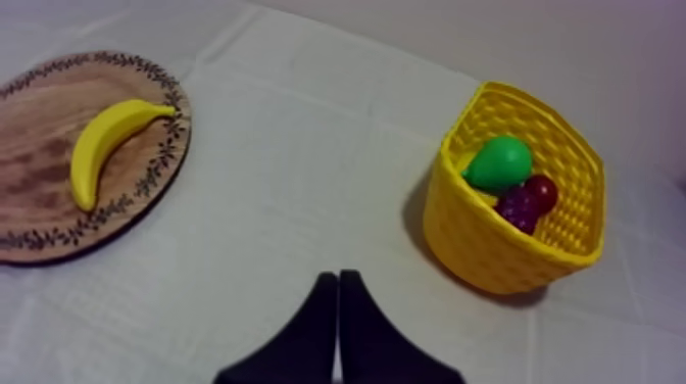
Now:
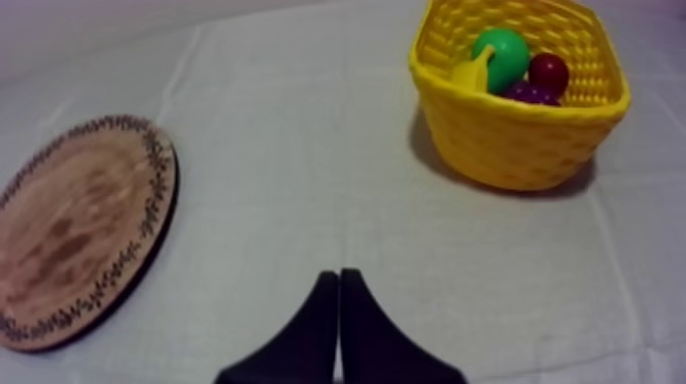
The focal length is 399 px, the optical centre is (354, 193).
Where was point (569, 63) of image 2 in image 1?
[560, 193]
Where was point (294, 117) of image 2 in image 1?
[310, 142]
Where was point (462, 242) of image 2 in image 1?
[415, 314]
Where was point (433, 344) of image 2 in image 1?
out of view
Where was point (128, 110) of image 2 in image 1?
[159, 62]
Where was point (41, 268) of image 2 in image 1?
[25, 178]
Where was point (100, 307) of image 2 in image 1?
[76, 246]
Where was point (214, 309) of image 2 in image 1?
[185, 291]
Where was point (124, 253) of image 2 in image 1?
[114, 203]
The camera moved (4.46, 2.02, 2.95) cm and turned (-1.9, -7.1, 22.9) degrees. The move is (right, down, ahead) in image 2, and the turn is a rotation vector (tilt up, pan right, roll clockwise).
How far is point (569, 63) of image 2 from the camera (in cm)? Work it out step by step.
Match in image 1: (560, 193)
Lens distortion: too large to triangulate
Depth by eye ≈ 37.6 cm
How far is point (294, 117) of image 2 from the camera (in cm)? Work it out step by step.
Match in image 1: (310, 142)
Lens distortion: small
Corrected for the turn = (310, 142) rotated by (1.9, 7.1, -22.9) degrees = (339, 141)
Shift in x = 339 - 294 = 45 px
Pixels from centre = 339 - 354 = -15 px
Depth = (focal length * move right - pixels from centre * move ahead) / shift = (399 * 4.46 - (-15) * 2.95) / 45 = (1779.54 - (-44.25)) / 45 = 1823.79 / 45 = 40.5 cm
